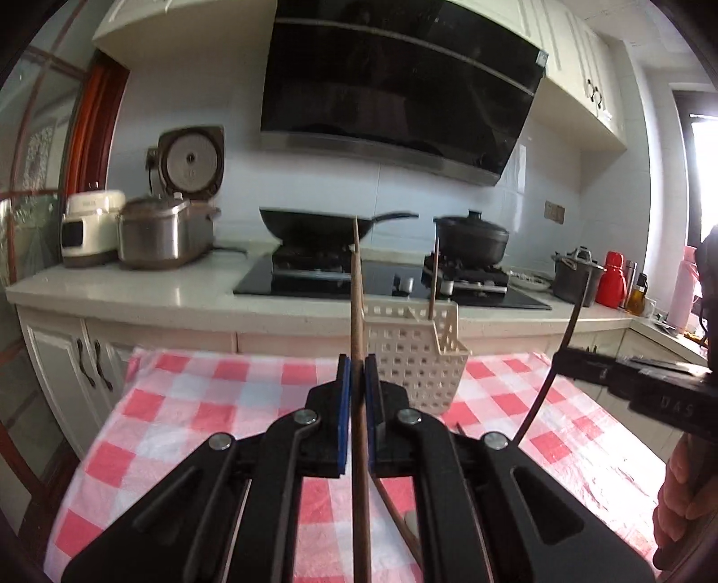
I want to know how far the spot at column 519, row 277 is from the camera.
Approximately 93.5 cm.

how far away is the spot at column 297, row 105 from the camera in this shot
Approximately 69.3 cm.

Please give distance of the spot at column 520, row 223 from the spot at column 519, row 277.
Approximately 38.6 cm.

Compare the depth of the spot at column 520, row 223 and the spot at column 206, row 214. Which is farther?
The spot at column 520, row 223.

Is the spot at column 230, row 277 farther from the camera than the spot at column 237, row 391? Write 1 for yes and 0 for no.
1

Next, the distance between the spot at column 237, row 391 and the spot at column 230, row 277.
Approximately 30.6 cm.

Tell me how far it is between the spot at column 297, row 105 and the spot at column 206, row 214.
Approximately 43.2 cm.

